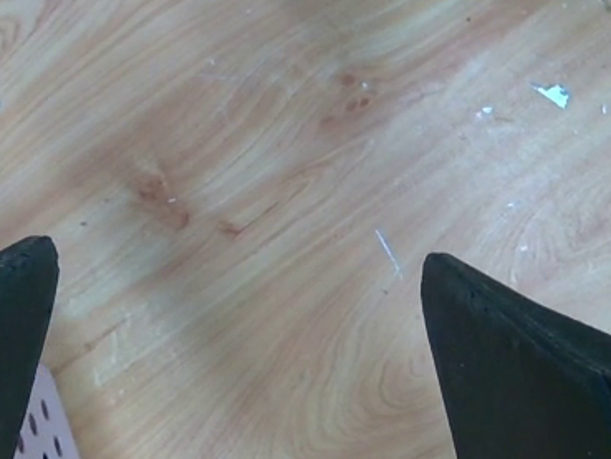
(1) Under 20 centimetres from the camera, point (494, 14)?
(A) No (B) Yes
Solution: A
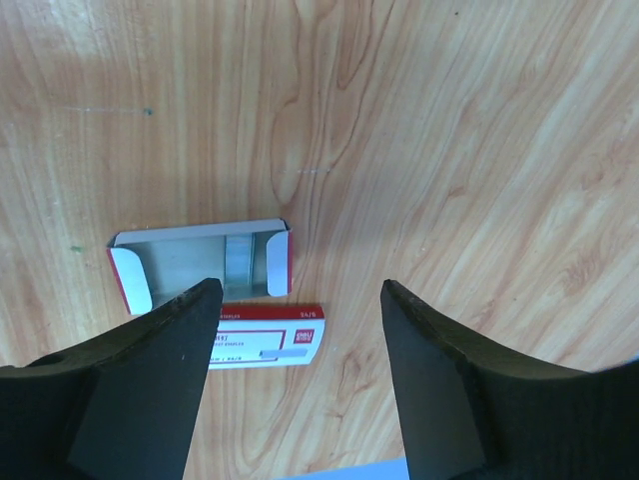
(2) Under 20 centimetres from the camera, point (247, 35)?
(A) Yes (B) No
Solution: A
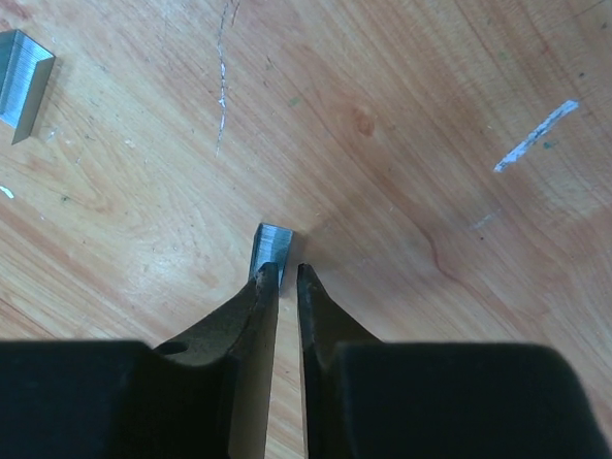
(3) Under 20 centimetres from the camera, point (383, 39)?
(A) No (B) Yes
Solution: B
